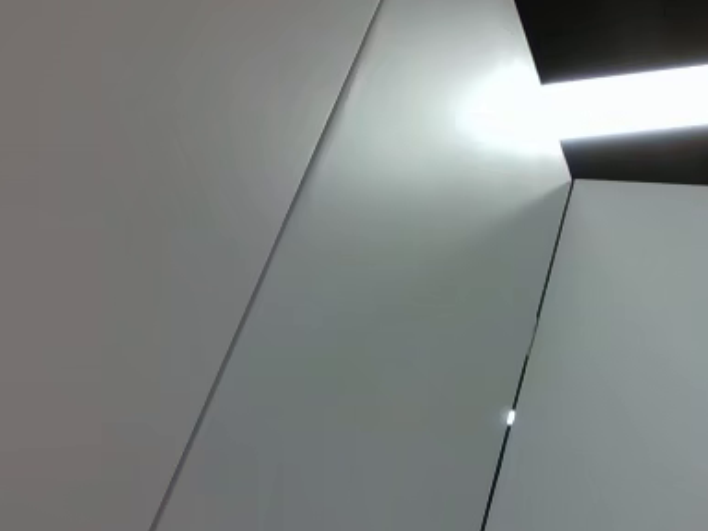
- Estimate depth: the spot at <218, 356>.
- About 58.6 cm from the camera.
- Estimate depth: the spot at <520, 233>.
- About 104.3 cm from the camera.
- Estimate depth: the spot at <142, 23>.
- About 51.9 cm from the camera.
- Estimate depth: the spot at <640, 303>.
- About 106.5 cm from the camera.
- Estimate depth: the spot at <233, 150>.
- About 59.0 cm from the camera.
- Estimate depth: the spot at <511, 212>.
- About 101.2 cm from the camera.
